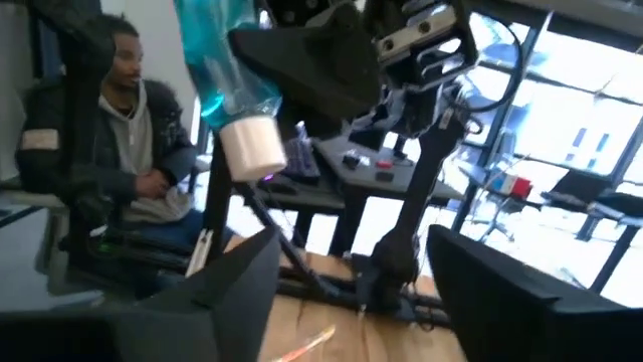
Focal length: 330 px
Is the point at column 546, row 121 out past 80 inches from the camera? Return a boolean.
True

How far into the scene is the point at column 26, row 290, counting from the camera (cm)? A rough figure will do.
151 centimetres

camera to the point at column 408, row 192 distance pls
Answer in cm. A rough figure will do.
60 centimetres

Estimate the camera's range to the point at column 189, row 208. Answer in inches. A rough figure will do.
54 inches

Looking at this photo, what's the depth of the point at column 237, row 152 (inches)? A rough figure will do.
5 inches

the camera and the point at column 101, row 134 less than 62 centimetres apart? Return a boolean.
False

